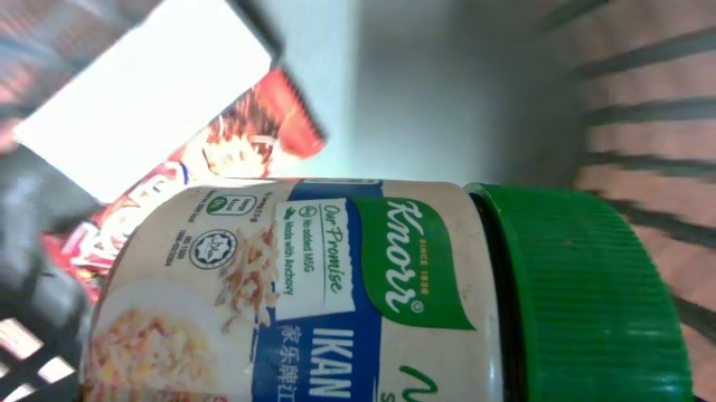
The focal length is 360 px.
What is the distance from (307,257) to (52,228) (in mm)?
244

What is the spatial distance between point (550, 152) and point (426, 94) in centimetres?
8.9

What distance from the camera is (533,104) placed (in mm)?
225

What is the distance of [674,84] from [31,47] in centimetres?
28.6

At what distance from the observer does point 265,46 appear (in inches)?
7.90

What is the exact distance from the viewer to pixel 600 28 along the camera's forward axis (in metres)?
0.184

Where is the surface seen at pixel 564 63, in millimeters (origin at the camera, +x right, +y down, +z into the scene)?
(121, -82, 214)

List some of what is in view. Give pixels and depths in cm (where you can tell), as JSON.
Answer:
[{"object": "white box", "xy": [145, 95], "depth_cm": 19.6}, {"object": "Knorr jar", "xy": [335, 292], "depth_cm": 6.1}, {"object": "green lid", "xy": [582, 302]}, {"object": "red printed snack packet", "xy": [242, 133], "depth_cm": 20.9}]

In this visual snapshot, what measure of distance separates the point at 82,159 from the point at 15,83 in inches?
1.89

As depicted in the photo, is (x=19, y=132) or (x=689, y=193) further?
(x=19, y=132)

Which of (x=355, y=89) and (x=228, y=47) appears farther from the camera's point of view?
(x=355, y=89)

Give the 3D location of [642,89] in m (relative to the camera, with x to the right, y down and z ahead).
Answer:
(0.145, -0.058, 0.185)

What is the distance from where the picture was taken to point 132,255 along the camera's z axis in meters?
0.069

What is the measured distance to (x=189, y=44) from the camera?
0.631 feet

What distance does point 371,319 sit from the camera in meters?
0.058

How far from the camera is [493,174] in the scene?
233 millimetres

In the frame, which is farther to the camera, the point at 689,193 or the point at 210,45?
the point at 210,45

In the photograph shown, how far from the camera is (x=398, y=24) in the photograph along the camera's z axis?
0.696ft
